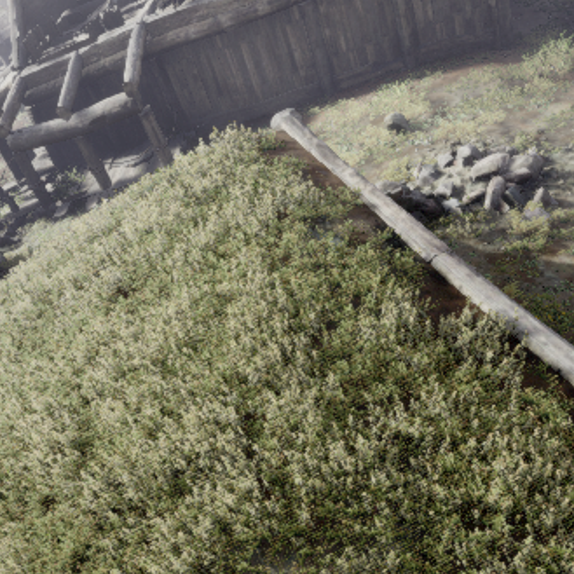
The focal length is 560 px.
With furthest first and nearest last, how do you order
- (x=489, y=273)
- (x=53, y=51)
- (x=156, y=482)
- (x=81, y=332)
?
(x=53, y=51) → (x=489, y=273) → (x=81, y=332) → (x=156, y=482)

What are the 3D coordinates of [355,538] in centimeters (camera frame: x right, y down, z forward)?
(42, 155, 322)

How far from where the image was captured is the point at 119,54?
18.1m

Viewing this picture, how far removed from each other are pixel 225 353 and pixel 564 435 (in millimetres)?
2475

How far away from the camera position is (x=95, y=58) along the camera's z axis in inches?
723

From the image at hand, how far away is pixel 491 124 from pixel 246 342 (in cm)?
1138

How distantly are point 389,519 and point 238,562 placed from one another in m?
1.01

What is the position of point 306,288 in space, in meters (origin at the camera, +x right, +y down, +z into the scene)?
(0.17, 0.05, 5.05)

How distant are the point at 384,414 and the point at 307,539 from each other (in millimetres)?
1023

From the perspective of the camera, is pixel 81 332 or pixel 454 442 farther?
pixel 81 332

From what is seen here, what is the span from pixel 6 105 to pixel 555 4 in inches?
671

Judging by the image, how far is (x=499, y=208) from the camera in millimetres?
10681

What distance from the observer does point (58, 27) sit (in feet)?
67.2

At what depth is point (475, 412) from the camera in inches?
143

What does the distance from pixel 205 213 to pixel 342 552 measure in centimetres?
426

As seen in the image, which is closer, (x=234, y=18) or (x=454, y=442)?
(x=454, y=442)

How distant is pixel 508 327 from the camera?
4.50 metres

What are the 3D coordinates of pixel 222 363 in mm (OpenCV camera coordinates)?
(-504, 620, 4326)

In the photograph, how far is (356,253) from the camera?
5155 millimetres

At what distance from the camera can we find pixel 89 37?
18.2m

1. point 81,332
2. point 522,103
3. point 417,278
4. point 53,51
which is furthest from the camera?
point 53,51

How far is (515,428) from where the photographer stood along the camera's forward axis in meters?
3.53

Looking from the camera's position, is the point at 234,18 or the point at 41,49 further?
the point at 41,49
